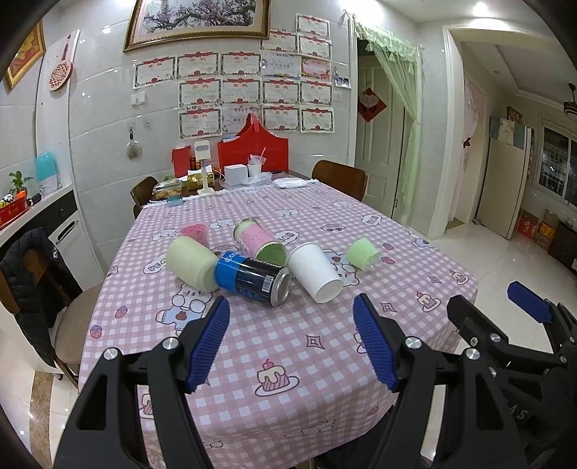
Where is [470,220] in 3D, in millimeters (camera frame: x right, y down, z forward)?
(2812, -325, 2622)

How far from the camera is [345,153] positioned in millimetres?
1665

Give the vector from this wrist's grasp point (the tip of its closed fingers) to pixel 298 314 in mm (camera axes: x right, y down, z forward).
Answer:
(13, 78, 203)

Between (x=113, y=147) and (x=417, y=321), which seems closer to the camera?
(x=417, y=321)

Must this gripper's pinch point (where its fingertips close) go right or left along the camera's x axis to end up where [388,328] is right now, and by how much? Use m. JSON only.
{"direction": "right", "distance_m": 0.044}

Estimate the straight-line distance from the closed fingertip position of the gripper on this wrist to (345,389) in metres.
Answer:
0.18

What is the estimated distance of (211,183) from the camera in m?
0.98

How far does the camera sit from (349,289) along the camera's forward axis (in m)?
0.38

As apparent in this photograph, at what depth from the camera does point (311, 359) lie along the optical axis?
0.849 ft

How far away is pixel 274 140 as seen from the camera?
120.5 centimetres

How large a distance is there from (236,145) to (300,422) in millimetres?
1245

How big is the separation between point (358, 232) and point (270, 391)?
47.0 centimetres

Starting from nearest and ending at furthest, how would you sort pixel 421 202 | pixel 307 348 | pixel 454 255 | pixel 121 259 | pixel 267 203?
pixel 307 348, pixel 121 259, pixel 267 203, pixel 454 255, pixel 421 202

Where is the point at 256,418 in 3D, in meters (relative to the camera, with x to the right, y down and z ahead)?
(-0.037, 0.194, 0.184)

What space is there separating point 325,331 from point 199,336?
253mm

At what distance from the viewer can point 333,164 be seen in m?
1.18

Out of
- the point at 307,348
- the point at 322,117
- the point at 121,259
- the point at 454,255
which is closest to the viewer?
the point at 307,348

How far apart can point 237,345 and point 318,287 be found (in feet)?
0.48

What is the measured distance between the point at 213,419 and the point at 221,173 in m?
1.23

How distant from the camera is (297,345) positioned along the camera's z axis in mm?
281

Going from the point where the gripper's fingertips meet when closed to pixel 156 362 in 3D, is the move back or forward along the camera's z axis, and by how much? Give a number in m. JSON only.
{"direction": "back", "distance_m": 0.069}

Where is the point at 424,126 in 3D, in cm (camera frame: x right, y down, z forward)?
(140.4, -121.0, 179.1)

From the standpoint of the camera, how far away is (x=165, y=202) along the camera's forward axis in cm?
80.9

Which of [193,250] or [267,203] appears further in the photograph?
[267,203]

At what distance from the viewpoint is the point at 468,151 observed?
2145 mm

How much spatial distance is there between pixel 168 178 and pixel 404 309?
138.7 cm

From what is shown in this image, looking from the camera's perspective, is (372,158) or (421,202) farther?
(372,158)
